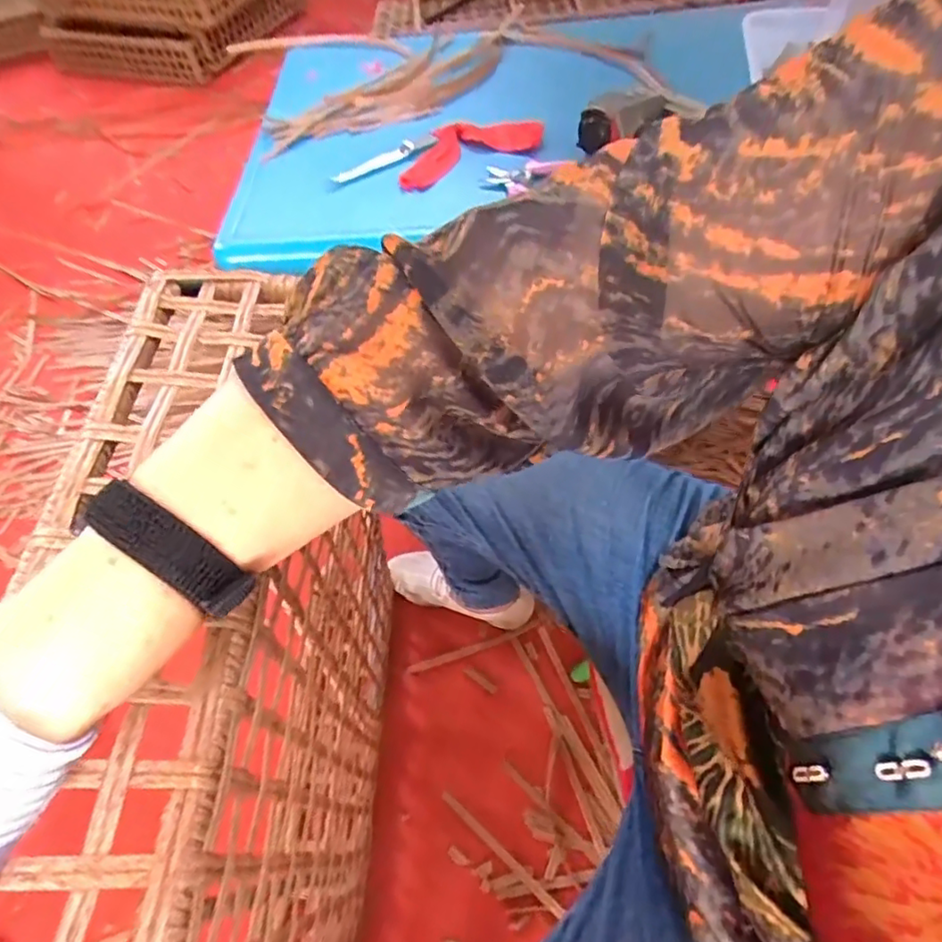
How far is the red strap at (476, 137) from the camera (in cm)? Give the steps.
Edge pixels: (399, 177), (544, 126)
Physical size ≈ 20.0 cm
Size in pixels = √((544 − 399)² + (177 − 126)²) = 154 px
Focal length ≈ 600 px
Distance = focal length × physical size ÷ size in pixels = 600 × 20.0 ÷ 154 = 77.9 cm
